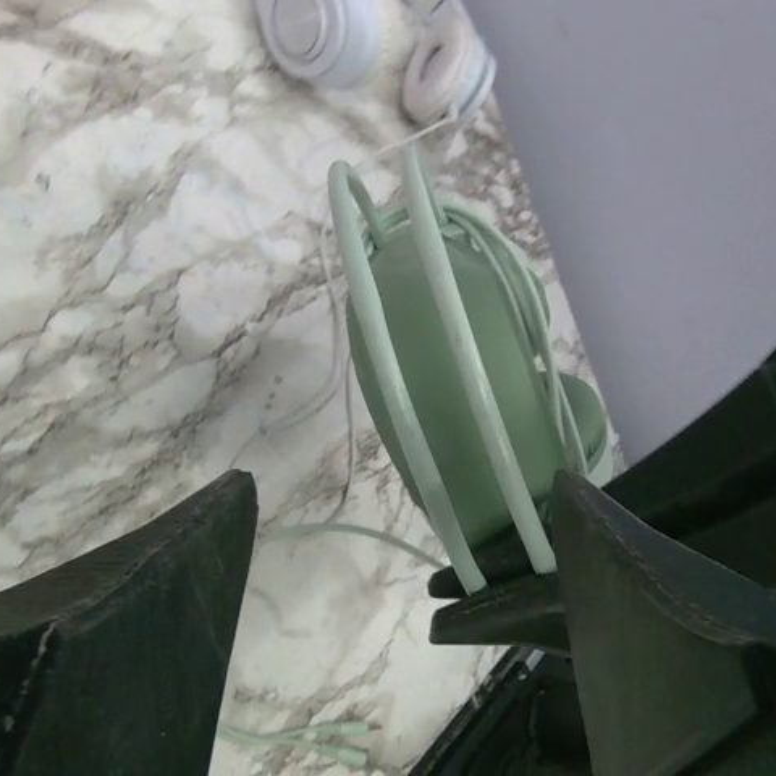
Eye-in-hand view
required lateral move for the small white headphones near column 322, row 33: Left
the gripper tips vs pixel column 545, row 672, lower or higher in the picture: Higher
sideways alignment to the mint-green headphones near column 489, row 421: Right by 2.1 centimetres
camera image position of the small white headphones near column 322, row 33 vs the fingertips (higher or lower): Higher
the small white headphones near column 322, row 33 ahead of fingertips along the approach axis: 38.3 centimetres
